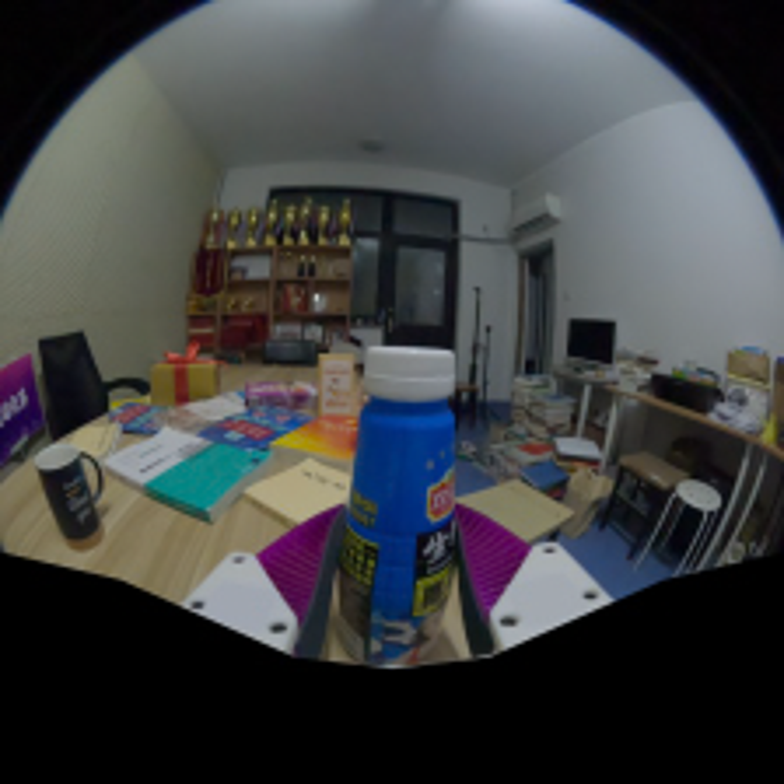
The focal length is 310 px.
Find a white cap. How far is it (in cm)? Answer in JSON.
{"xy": [407, 369], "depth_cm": 11.0}
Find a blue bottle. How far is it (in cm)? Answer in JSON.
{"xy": [404, 502], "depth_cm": 10.6}
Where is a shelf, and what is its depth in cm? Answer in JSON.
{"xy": [281, 267], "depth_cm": 294.2}
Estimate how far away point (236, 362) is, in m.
2.686
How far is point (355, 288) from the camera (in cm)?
330.2
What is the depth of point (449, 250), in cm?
343.0
